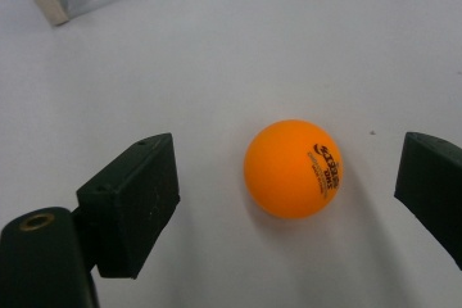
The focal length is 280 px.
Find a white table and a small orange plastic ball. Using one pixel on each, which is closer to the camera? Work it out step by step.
White table: pixel (383, 66), depth ≈ 15.1 cm
Small orange plastic ball: pixel (291, 168), depth ≈ 9.9 cm
Compare the depths: 9.9 < 15.1
Answer: small orange plastic ball
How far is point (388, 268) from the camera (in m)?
0.122
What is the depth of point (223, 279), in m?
0.124
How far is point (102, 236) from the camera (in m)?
0.065
